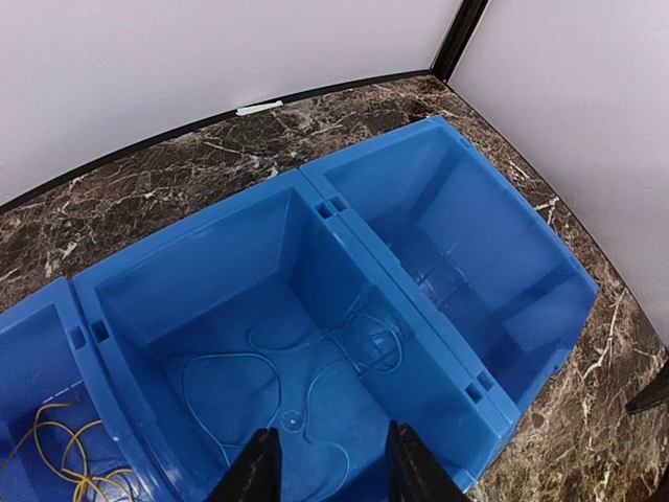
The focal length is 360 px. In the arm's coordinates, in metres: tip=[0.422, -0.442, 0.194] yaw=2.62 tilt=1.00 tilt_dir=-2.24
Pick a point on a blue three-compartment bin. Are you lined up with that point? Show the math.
Blue three-compartment bin: pixel (379, 284)
Spot straight below the gripper: (282, 450)
Offset right in the image ≈ 0.040 m
Offset up in the image ≈ 0.085 m
Image right, in the arm's axes = (cos(yaw), sin(yaw)) = (cos(2.62), sin(2.62)) = (-0.867, 0.498)
Image up, in the arm's axes = (-sin(yaw), cos(yaw)) = (-0.498, -0.867)
Move = offset right × image right + offset up × image up = 0.040 × (-0.867, 0.498) + 0.085 × (-0.498, -0.867) = (-0.077, -0.054) m
Target = tip + move = (0.422, -0.442) + (-0.077, -0.054) = (0.345, -0.496) m
Distance to move = √((-0.077)² + (-0.054)²) = 0.094 m
Lined up (within 0.02 m)? 0.094 ≥ 0.02, so no
